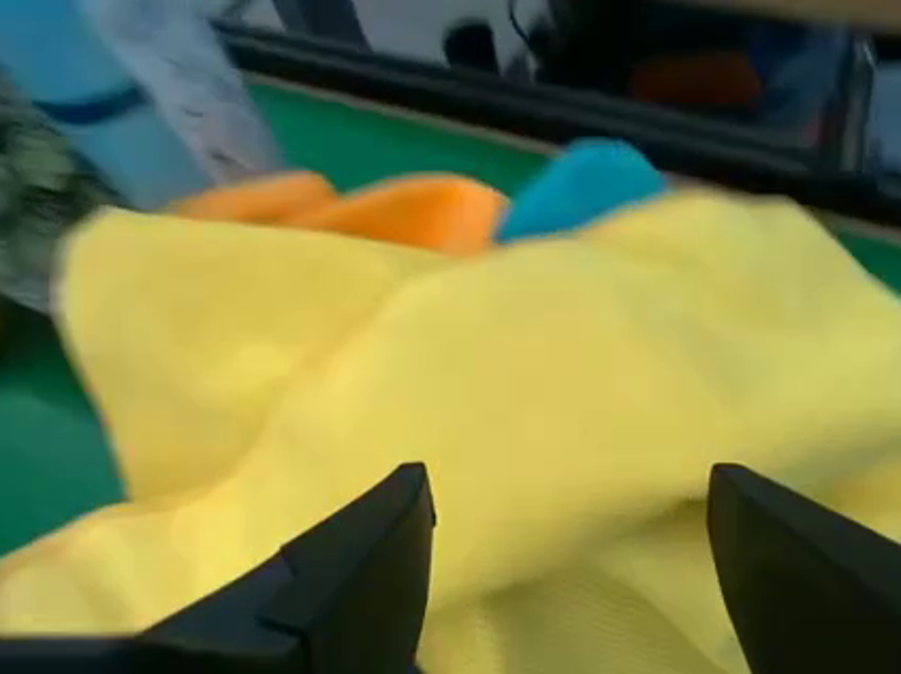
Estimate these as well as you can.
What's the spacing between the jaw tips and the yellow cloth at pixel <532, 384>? 6.0 cm.
